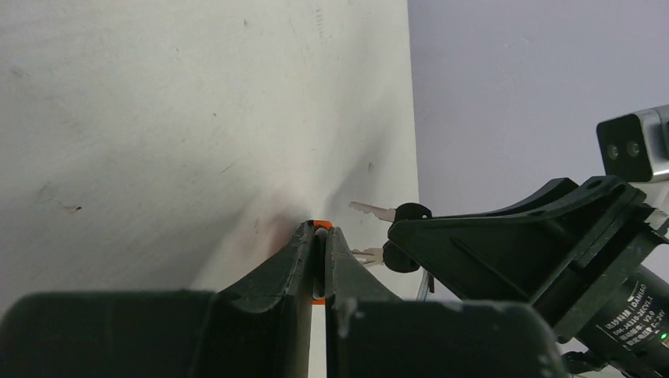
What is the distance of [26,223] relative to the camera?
0.085 meters

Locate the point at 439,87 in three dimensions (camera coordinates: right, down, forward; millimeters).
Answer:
(152, -151, 487)

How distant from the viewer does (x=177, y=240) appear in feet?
0.420

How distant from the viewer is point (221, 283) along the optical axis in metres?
0.151

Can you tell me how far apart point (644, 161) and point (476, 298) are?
0.128m

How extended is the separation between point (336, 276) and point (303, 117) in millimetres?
135

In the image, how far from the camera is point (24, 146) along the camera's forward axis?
8.4 cm

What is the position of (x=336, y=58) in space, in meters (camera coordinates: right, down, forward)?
(0.003, -0.095, 0.239)

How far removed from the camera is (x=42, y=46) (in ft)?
0.282

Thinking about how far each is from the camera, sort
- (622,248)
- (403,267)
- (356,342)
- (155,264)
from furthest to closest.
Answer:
1. (403,267)
2. (622,248)
3. (155,264)
4. (356,342)

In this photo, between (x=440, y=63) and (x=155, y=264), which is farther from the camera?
(x=440, y=63)

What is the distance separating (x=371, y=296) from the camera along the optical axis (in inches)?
3.00

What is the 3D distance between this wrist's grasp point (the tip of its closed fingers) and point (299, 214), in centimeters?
6.1

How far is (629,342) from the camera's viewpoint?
0.582ft

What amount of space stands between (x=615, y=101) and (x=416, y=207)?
37.0 centimetres

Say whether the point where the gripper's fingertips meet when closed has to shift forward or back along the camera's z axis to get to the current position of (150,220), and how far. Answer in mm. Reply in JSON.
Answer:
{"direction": "back", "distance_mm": 33}

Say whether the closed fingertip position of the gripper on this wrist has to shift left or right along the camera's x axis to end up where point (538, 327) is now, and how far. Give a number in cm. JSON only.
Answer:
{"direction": "right", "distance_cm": 2.5}

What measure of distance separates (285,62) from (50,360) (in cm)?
17.6

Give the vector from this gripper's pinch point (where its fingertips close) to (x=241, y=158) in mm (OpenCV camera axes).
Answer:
(-37, -33, 7)

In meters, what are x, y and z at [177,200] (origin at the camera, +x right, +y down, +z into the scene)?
(-0.058, 0.003, 0.127)

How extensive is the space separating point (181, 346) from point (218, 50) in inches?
5.29

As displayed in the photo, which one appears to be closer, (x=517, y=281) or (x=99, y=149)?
(x=99, y=149)

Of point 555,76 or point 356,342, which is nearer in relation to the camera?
point 356,342

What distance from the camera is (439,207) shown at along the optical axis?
1.940ft

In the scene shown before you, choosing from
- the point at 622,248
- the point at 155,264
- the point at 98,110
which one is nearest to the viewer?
the point at 98,110

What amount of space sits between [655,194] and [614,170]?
3.1cm

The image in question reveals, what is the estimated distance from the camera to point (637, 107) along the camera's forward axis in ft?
1.348
